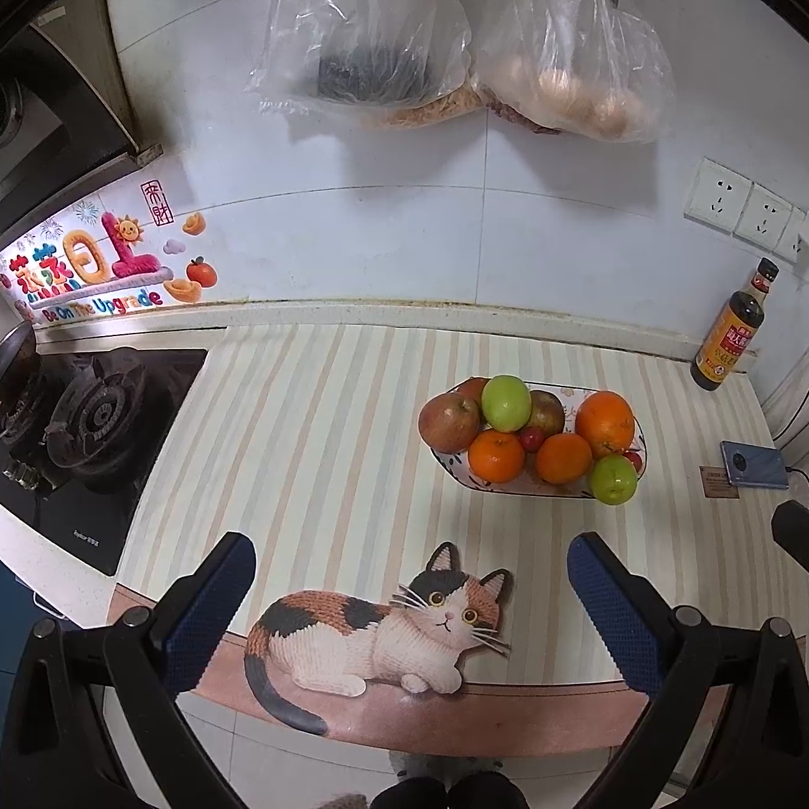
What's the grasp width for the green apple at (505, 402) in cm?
About 5.5 cm
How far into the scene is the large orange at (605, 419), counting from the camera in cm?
About 38.9 cm
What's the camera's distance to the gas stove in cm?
About 51.0 cm
